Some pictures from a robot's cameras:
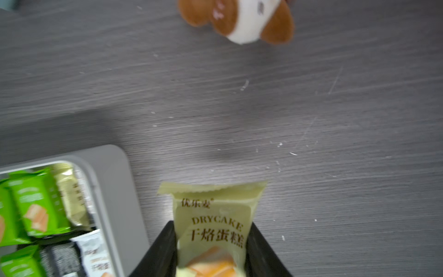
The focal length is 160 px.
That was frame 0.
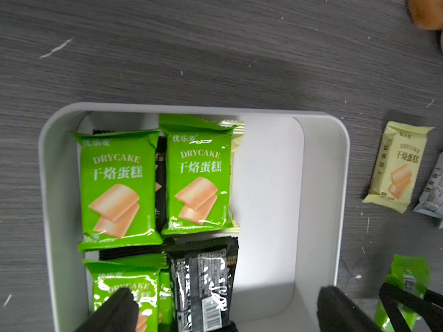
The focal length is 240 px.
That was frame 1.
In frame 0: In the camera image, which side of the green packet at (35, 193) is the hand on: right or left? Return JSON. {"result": "right"}
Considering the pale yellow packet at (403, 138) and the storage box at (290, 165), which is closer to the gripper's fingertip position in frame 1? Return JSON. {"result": "storage box"}
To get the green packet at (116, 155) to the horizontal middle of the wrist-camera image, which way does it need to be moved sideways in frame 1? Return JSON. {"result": "right"}
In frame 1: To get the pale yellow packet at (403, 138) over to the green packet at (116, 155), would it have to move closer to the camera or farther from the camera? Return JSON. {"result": "closer"}
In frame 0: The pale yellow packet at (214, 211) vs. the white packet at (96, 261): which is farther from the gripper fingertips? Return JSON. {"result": "white packet"}
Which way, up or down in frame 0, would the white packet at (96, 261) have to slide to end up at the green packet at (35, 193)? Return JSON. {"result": "up"}
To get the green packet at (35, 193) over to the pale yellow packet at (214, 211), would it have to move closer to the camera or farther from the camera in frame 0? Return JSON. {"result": "closer"}
